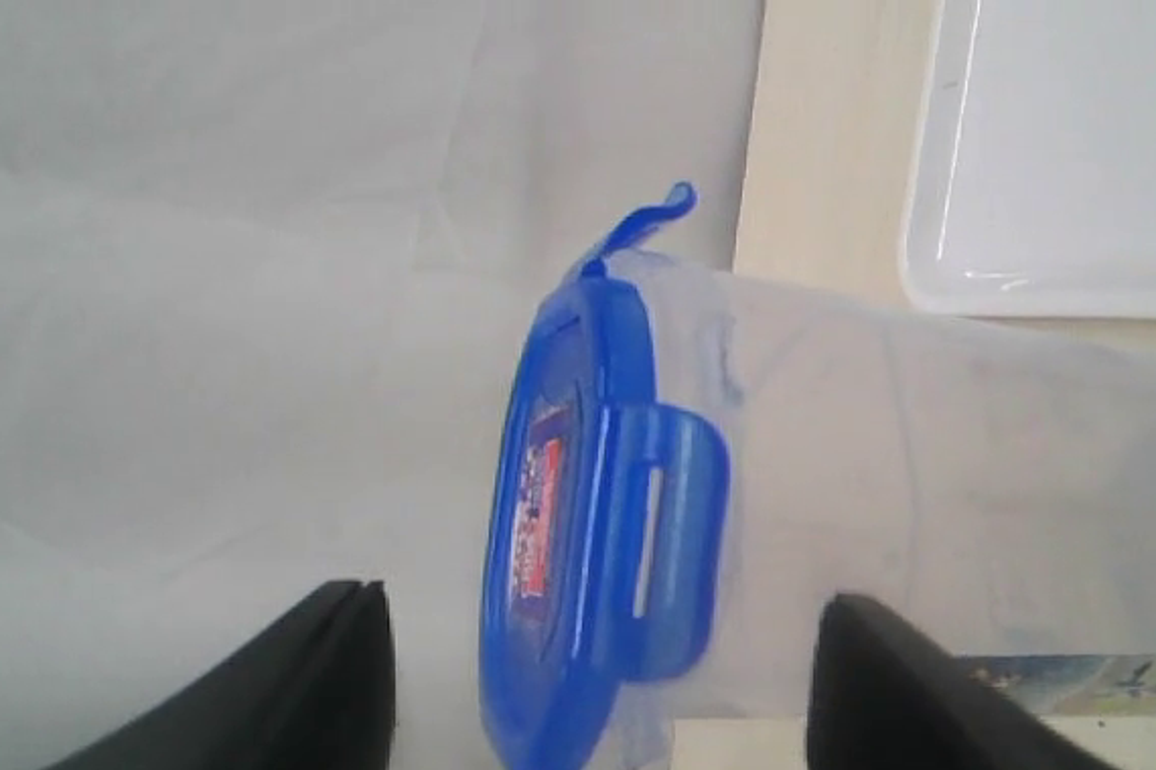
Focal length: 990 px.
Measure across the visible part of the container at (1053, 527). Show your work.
Actual size ≈ 12.8 cm
Opposite edges: (484, 589), (1145, 354)
Apparent size = √((1145 − 484)² + (589 − 354)²) = 702 px
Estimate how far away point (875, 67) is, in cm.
44.2
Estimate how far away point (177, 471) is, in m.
0.544
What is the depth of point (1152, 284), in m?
0.269
